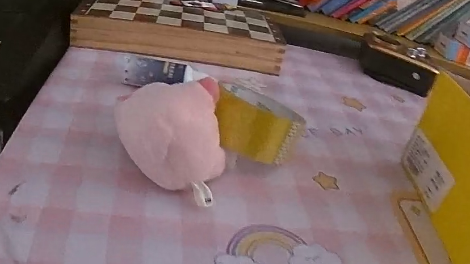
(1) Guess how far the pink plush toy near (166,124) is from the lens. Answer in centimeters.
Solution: 29.5 centimeters
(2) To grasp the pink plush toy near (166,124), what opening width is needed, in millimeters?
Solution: 74 millimeters
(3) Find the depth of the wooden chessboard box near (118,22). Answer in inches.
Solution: 19.9 inches
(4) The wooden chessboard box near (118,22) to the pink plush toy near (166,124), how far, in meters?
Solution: 0.274 meters
